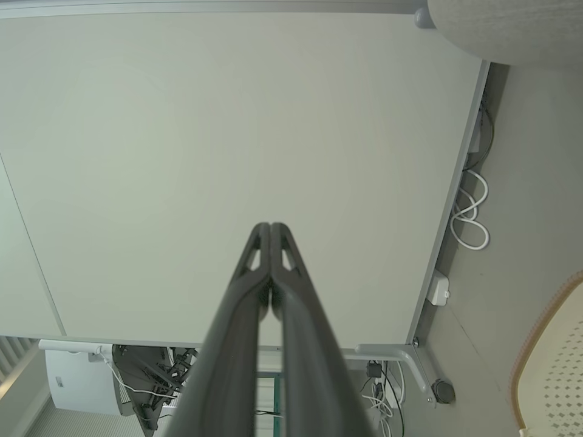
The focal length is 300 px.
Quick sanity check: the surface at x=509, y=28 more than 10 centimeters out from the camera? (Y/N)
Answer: Y
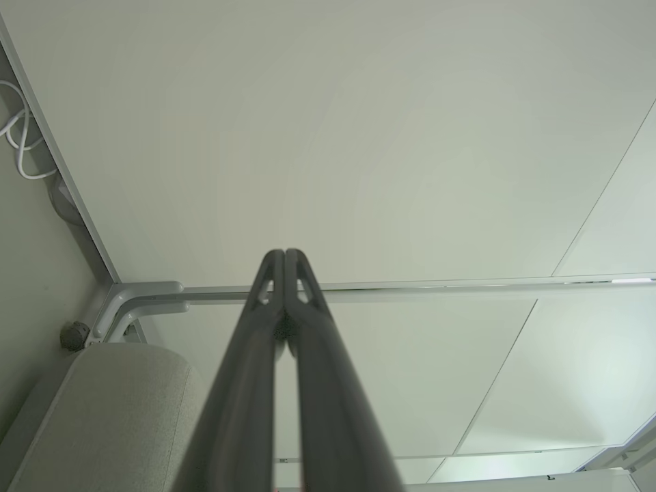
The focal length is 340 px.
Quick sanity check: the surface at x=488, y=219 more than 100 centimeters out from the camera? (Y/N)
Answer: N
